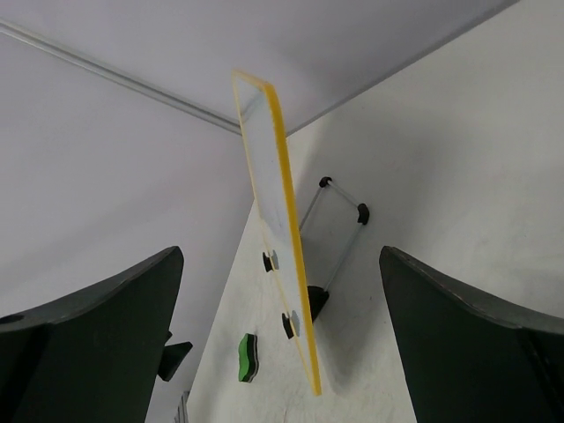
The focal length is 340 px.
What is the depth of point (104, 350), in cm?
8.7
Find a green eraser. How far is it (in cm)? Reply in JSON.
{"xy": [248, 345], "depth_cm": 55.2}
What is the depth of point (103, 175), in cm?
83.4
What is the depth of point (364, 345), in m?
0.32
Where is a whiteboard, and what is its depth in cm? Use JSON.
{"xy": [267, 121], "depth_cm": 22.5}
